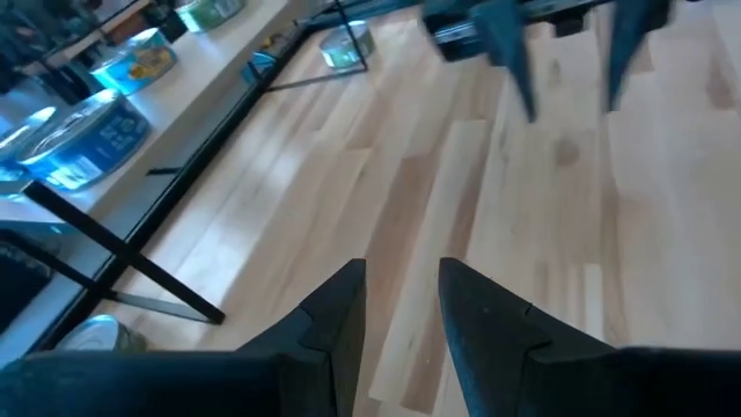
> Laying a cloth over one half of the frame, left or right, which half leaves the lid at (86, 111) covered?
left
> Would the lid be left of centre in a horizontally flipped copy of this image?
no
